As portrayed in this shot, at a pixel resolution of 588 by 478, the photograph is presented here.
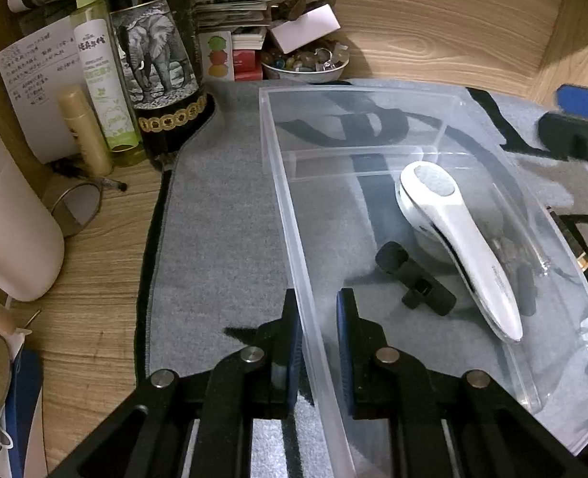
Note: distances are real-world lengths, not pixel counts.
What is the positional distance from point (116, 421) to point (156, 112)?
0.218 m

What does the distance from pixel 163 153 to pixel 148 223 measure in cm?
6.4

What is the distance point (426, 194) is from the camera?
0.189m

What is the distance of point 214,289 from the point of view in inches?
7.32

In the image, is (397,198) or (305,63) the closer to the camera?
(397,198)

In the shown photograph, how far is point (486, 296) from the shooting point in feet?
0.523

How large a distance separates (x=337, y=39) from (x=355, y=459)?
0.455m

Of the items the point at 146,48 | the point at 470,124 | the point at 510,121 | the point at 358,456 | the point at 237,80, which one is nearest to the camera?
the point at 358,456

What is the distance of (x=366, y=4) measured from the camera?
0.971ft

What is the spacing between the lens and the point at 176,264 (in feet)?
0.645

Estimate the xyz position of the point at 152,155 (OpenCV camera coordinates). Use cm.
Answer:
(-13.3, -7.5, 24.4)

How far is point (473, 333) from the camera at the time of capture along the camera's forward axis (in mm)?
167

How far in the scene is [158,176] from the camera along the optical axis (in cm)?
25.8

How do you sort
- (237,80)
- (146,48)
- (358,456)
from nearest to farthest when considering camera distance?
(358,456), (146,48), (237,80)

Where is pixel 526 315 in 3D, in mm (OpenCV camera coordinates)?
(176, 62, 169)

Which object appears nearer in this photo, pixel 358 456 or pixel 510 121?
pixel 358 456

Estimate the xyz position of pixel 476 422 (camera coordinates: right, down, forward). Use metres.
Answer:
(0.041, 0.044, 0.049)

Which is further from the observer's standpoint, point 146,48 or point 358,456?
point 146,48

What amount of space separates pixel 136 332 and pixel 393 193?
22.4 centimetres

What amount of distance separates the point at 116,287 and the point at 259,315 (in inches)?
4.61

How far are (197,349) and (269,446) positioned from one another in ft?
0.233

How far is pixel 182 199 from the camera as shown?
0.225m

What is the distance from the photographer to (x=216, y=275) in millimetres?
192
